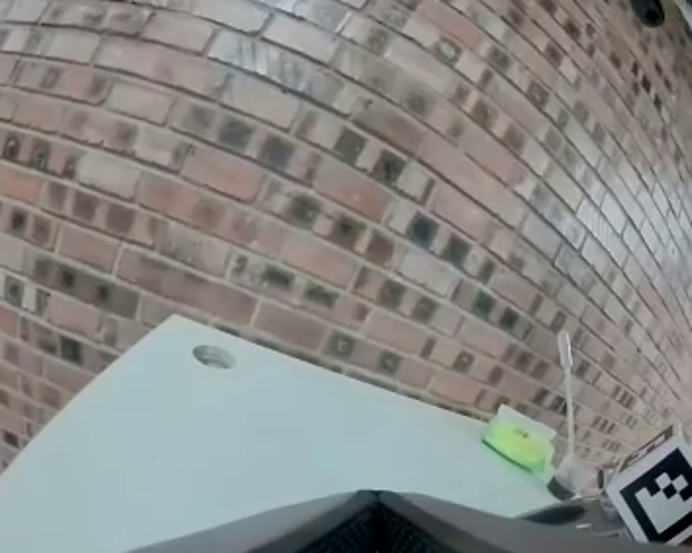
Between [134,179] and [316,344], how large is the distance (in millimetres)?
392

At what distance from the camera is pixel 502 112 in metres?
0.486

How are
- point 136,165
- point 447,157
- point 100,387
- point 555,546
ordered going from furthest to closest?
point 447,157 → point 136,165 → point 100,387 → point 555,546

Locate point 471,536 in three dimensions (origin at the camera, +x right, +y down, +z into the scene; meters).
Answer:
(0.033, 0.068, 0.055)

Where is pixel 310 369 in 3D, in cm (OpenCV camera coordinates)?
(-5.9, 15.0, 46.5)

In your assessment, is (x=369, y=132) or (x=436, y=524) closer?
(x=436, y=524)

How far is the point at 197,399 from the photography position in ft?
0.897

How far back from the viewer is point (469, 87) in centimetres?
47.0

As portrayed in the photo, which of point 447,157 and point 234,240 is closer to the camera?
point 234,240

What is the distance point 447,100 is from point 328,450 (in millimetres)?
556

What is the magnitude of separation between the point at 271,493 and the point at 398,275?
1.257 feet

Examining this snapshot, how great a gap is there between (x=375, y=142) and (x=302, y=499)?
482 mm

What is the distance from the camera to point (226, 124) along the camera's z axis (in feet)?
1.386

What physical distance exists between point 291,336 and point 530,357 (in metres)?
0.529

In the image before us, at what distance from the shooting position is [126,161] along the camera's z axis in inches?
15.83

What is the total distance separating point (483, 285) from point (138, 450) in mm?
564

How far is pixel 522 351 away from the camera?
576 mm

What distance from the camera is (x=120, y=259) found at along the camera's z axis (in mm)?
420

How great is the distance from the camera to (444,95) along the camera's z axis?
46.6cm

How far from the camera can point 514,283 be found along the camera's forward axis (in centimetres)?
54.3

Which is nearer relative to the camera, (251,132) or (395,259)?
(251,132)

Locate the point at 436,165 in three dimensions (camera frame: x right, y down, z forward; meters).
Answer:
(0.146, -0.189, 0.483)

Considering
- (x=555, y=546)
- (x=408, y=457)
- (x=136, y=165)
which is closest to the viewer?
(x=555, y=546)
